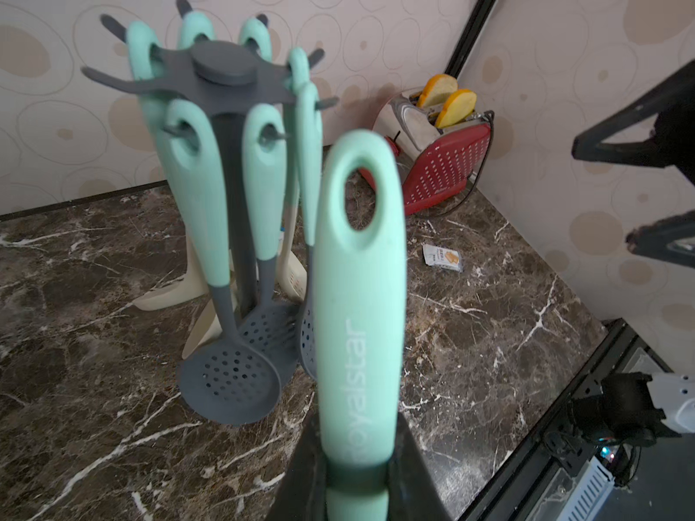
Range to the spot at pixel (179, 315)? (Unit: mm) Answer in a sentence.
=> Relative to the camera, the spot at pixel (179, 315) sits at a depth of 463 mm.
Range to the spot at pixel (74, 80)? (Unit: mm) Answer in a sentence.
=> Relative to the camera, the spot at pixel (74, 80) sits at a depth of 432 mm.
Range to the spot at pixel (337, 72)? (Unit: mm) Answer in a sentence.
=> Relative to the camera, the spot at pixel (337, 72) sits at a depth of 654 mm.
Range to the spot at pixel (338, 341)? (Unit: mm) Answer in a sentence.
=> Relative to the camera, the spot at pixel (338, 341) sits at a depth of 62 mm.
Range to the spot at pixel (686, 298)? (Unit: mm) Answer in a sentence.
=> Relative to the camera, the spot at pixel (686, 298) sits at a depth of 585 mm.
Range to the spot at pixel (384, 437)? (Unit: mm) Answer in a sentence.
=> Relative to the camera, the spot at pixel (384, 437) sits at a depth of 69 mm.
